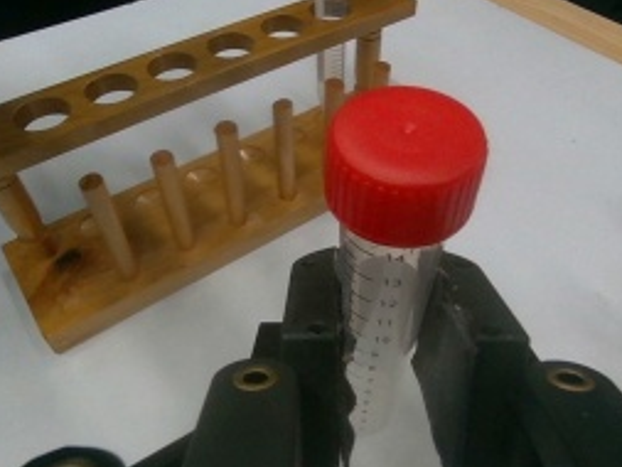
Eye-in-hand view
### In which direction, left or right, would the brown wooden peg rack near (102, 261) travel across the frame if it were brought toward the middle?
right

### Moving the red screw cap near (406, 146) which way, right or left, would make it more off-centre in the picture?
right

